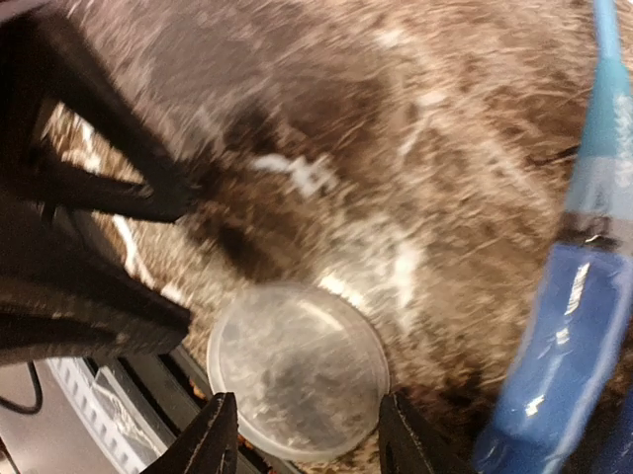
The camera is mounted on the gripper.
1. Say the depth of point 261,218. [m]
About 0.112 m
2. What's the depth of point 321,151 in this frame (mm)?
About 103 mm
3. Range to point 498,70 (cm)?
About 8.1 cm
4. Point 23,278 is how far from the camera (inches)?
About 1.5 in
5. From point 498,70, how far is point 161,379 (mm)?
About 177 mm
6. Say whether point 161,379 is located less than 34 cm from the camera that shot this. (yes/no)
Yes
